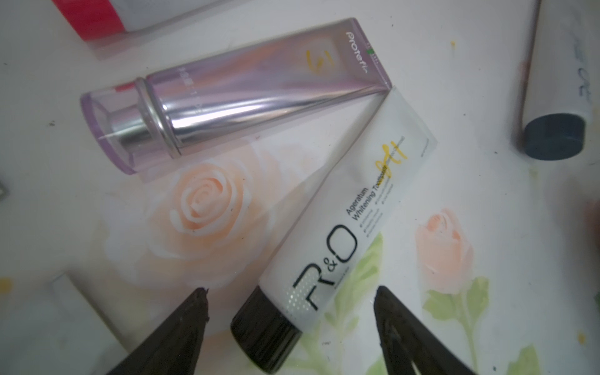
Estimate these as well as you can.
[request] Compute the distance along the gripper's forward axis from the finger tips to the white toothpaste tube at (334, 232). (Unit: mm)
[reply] That'd be 23 mm.
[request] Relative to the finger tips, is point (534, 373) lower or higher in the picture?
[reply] In the picture, point (534, 373) appears lower than the finger tips.
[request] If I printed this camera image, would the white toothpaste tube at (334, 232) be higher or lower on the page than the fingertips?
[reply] In the camera image, the white toothpaste tube at (334, 232) appears higher than the fingertips.
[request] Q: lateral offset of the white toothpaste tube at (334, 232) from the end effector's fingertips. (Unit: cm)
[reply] It comes to 1.9 cm right.
